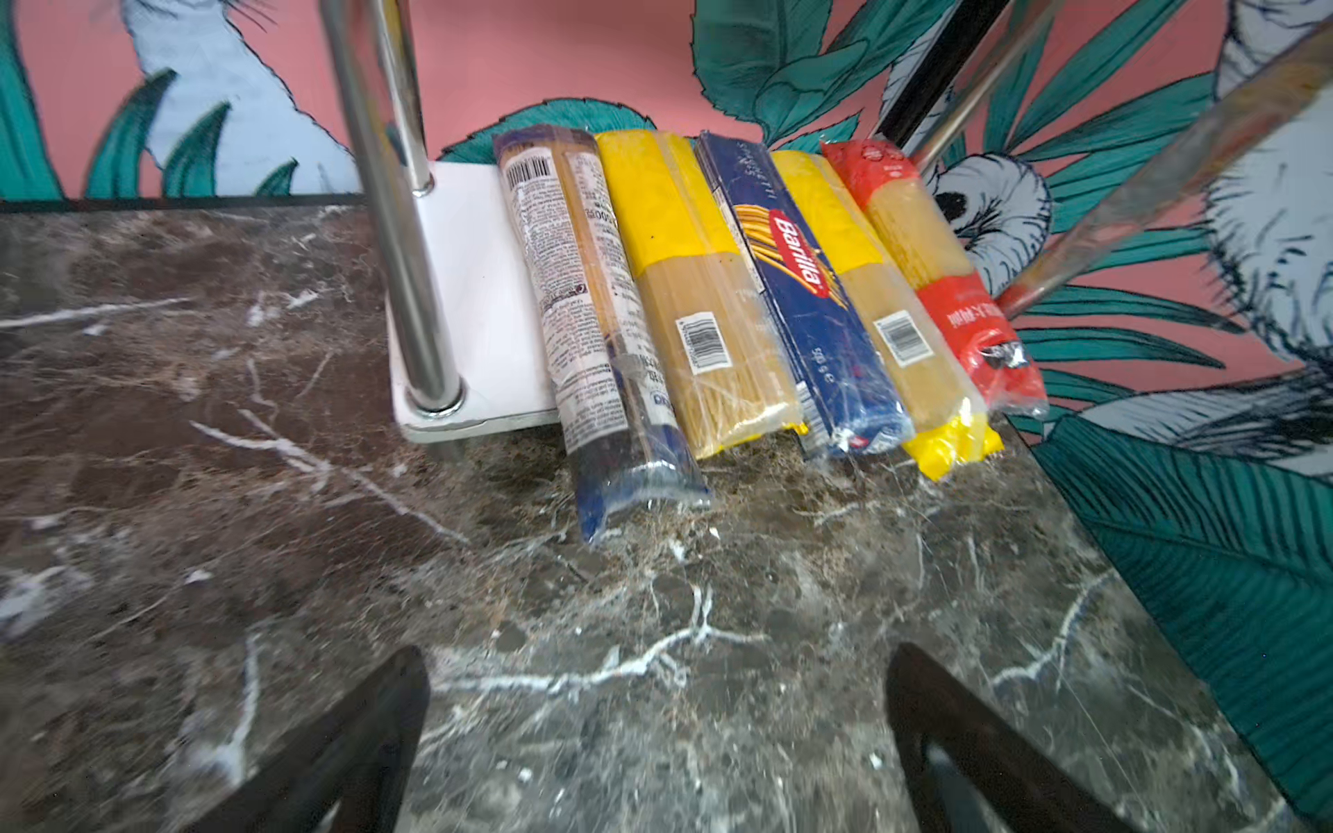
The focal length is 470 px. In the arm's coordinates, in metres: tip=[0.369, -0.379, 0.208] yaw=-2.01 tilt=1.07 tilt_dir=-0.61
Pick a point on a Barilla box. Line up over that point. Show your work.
Barilla box: pixel (849, 397)
Going straight down, the gripper lands at: (540, 708)
Gap right in the picture ≈ 0.157 m
Gap up in the picture ≈ 0.148 m
Picture right, in the arm's axes = (cos(yaw), sin(yaw)) = (cos(-2.01), sin(-2.01)) = (-0.425, -0.905)
Picture up, in the arm's axes = (-sin(yaw), cos(yaw)) = (0.905, -0.425)
Move = gap right · picture right + gap up · picture up = 0.157 · (-0.425, -0.905) + 0.148 · (0.905, -0.425) = (0.067, -0.205) m
Target = tip + move = (0.369, -0.379) + (0.067, -0.205) = (0.436, -0.584) m
Length of the move = √(0.067² + (-0.205)²) = 0.216 m
Lined up before the move (within 0.02 m)? 0.216 ≥ 0.02, so no
